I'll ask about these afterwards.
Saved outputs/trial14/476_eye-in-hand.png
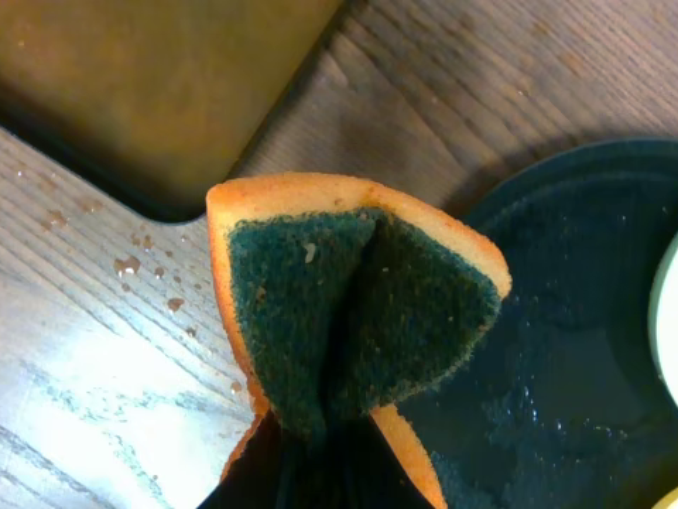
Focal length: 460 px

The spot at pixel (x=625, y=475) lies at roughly 28 cm from the camera.
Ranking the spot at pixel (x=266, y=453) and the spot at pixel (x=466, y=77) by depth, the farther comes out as the spot at pixel (x=466, y=77).
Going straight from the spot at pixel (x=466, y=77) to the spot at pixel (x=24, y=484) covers 32 cm.
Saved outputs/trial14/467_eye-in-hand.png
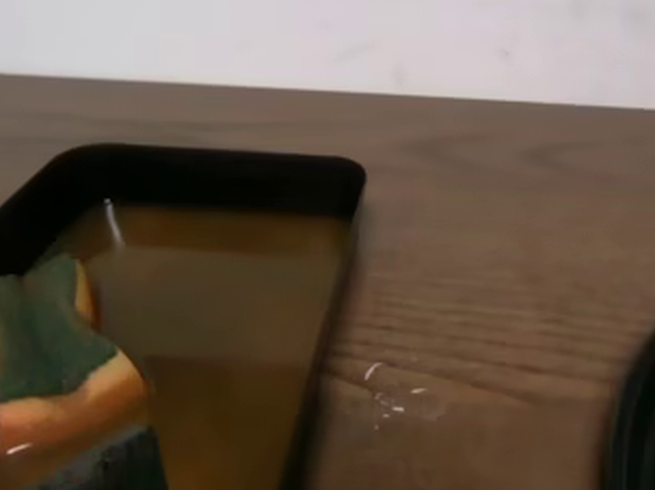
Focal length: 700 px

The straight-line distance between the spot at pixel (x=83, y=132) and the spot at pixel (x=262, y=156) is 20 cm.
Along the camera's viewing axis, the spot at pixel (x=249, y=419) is 32 cm out.
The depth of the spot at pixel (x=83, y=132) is 57 cm.
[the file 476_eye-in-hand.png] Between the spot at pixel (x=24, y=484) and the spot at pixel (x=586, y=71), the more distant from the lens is the spot at pixel (x=586, y=71).
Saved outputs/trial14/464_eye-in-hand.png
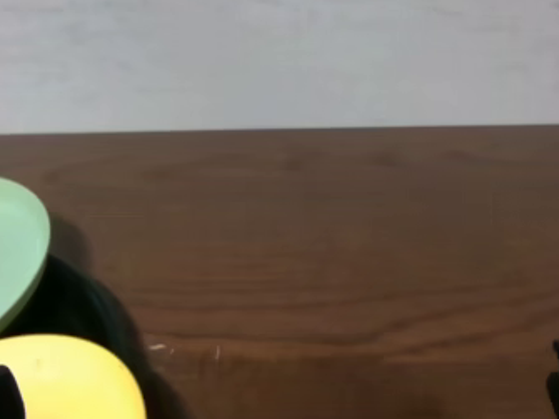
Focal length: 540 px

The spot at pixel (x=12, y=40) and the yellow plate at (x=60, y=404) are 44 cm apart.
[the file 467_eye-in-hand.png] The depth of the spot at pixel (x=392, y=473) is 29 cm.
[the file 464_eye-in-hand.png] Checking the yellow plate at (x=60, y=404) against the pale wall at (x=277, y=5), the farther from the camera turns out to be the pale wall.
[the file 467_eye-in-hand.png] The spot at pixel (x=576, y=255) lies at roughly 40 cm from the camera.
